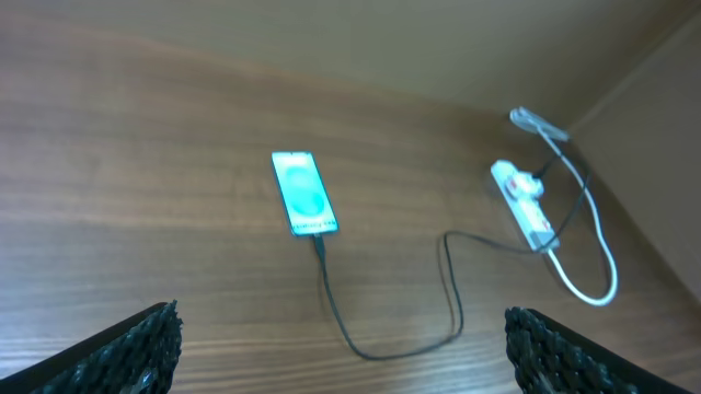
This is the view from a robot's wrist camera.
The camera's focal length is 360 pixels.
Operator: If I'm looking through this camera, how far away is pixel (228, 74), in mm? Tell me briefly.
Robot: The depth is 624 mm.
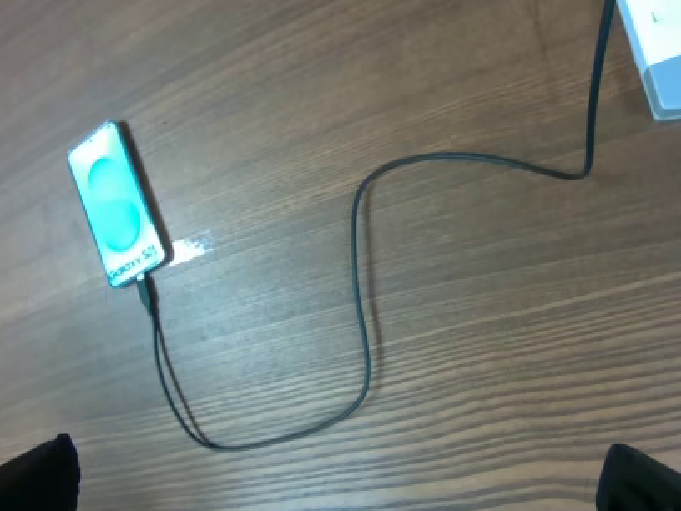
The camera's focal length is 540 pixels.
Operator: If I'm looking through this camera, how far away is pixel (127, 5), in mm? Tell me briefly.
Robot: The depth is 512 mm.
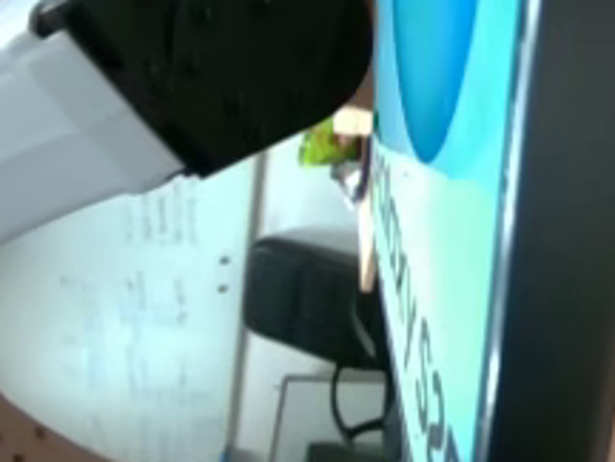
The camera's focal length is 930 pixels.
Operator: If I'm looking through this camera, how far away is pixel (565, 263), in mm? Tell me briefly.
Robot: The depth is 47 mm.
